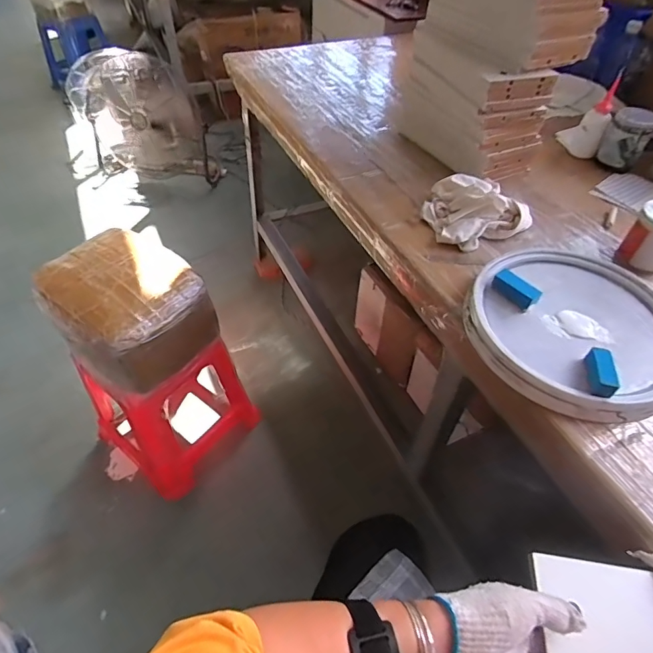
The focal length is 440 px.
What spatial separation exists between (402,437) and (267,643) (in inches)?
34.61

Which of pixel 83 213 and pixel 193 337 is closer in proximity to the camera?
pixel 193 337

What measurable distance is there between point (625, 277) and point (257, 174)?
1.304 metres

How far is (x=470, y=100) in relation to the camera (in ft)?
2.803

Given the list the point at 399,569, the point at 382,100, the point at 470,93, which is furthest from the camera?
the point at 382,100

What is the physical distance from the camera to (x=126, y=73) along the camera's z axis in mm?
2369

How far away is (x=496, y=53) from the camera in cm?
85.1

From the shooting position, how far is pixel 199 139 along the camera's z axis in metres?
2.366

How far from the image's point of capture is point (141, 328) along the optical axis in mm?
876

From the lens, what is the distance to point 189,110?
2285mm

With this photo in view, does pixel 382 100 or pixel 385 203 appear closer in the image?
pixel 385 203

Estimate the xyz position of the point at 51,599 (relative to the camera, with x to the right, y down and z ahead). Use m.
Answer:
(-0.683, 0.678, 1.095)

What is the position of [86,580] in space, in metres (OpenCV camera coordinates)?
(-0.618, 0.654, 1.137)

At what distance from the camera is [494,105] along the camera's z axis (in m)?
0.816

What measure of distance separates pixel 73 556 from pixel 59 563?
0.035m

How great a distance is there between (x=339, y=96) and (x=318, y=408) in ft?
3.252

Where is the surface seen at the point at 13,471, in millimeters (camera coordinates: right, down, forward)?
(-909, 420, 1280)

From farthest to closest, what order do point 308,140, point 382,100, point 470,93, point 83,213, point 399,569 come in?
point 83,213
point 382,100
point 308,140
point 470,93
point 399,569

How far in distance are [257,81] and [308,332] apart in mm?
877

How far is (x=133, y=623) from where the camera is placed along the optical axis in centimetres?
108.4

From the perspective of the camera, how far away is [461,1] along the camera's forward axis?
878mm

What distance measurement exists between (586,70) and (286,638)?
1.750m
